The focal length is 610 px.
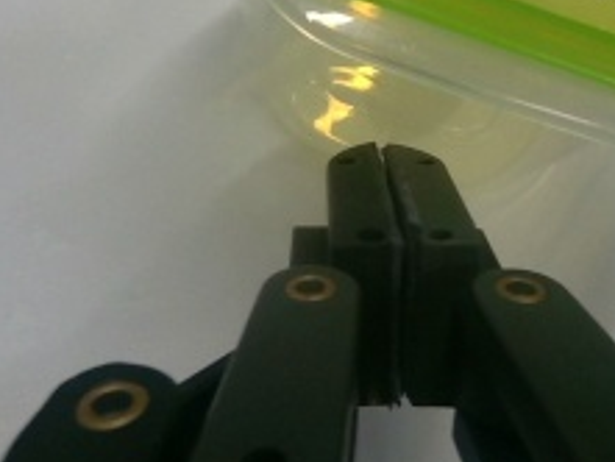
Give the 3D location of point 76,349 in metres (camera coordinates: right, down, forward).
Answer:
(-0.039, 0.020, 0.106)

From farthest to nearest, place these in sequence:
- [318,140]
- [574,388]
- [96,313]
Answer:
[318,140]
[96,313]
[574,388]

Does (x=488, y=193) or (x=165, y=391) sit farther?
(x=488, y=193)

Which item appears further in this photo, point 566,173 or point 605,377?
point 566,173

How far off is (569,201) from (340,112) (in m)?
0.055

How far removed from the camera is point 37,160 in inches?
4.64

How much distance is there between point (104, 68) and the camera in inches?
5.03

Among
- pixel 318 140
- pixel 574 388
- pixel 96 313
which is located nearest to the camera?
pixel 574 388

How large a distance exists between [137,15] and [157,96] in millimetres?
22

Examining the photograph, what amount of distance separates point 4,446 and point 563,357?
86 millimetres

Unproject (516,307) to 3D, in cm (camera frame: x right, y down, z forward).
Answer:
(2.5, 0.9, 7.1)

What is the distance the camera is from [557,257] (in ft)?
0.416

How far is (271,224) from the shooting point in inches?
4.73

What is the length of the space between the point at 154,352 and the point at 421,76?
75 mm

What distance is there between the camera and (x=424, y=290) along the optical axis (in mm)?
81

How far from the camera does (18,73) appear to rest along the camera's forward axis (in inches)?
4.89

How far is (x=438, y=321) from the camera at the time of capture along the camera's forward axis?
0.082 meters

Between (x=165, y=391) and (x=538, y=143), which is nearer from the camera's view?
(x=165, y=391)

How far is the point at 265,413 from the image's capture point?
0.058 meters

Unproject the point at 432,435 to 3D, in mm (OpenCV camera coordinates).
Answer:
(22, 36, 108)

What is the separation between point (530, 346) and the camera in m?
0.065

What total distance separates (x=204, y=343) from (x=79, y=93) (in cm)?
5.8

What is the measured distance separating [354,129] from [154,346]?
58 mm
